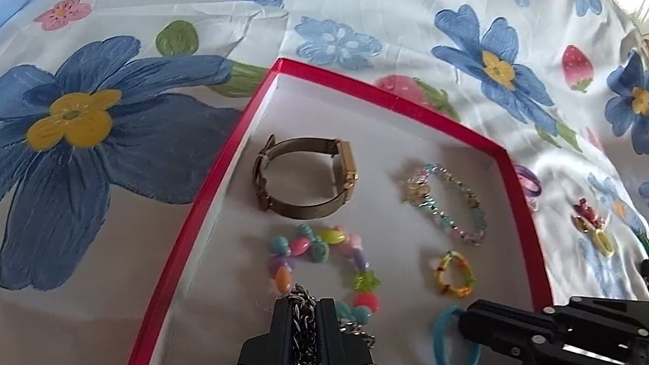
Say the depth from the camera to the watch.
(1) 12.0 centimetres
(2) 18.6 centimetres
(2) 18.6 centimetres
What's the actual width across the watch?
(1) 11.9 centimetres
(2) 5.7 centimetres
(2) 5.7 centimetres
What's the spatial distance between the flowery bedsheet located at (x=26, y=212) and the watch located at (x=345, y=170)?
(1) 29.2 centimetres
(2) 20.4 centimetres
(2) 20.4 centimetres
